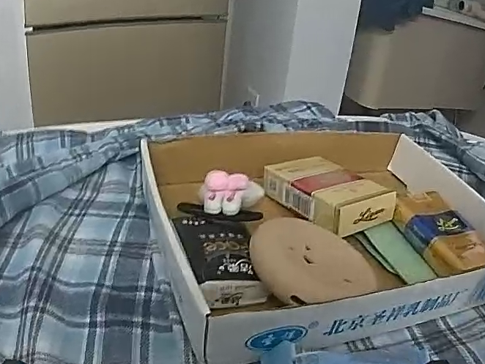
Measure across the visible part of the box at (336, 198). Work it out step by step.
Actual size ≈ 10.0 cm
Edge pixels: (266, 166), (385, 222)
Apparent size = sqrt((385 - 266)^2 + (222 - 166)^2) = 132 px
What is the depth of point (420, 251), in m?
0.29
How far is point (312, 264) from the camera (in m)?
0.25
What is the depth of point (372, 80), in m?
1.50
